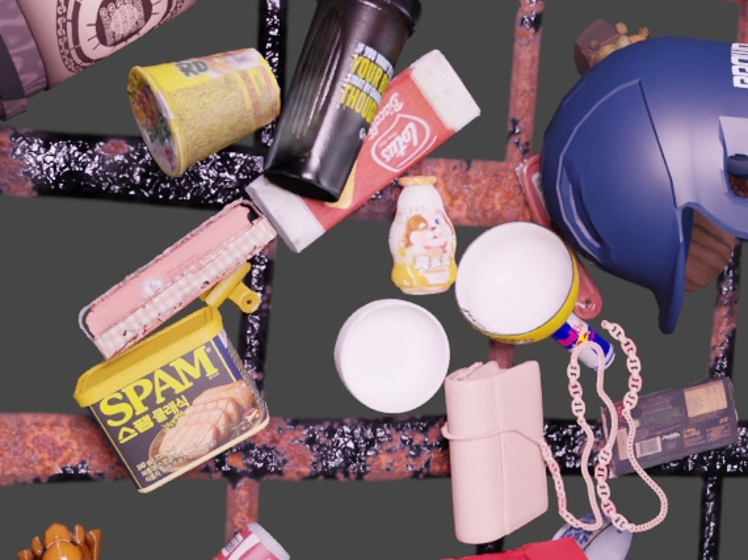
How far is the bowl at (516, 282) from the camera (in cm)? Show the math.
Edge pixels: (454, 284), (578, 284)
Real size ~ 11.8 cm
Apparent size = 578 - 454 = 124 px
Focal length ~ 1200 px
Depth = focal length * real size / apparent size = 1200 * 11.8 / 124 = 114.2 cm
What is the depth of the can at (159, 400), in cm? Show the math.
Edge pixels: (74, 399), (222, 317)
Real size ~ 14.6 cm
Apparent size = sqrt((222 - 74)**2 + (399 - 317)**2) = 169 px
Depth = focal length * real size / apparent size = 1200 * 14.6 / 169 = 103.7 cm
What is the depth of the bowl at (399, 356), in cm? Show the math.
Edge pixels: (333, 356), (450, 356)
Real size ~ 10.9 cm
Apparent size = 450 - 333 = 117 px
Depth = focal length * real size / apparent size = 1200 * 10.9 / 117 = 111.8 cm
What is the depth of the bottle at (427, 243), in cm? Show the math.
Edge pixels: (421, 176), (424, 295)
Real size ~ 11.2 cm
Apparent size = sqrt((424 - 421)**2 + (295 - 176)**2) = 119 px
Depth = focal length * real size / apparent size = 1200 * 11.2 / 119 = 112.9 cm
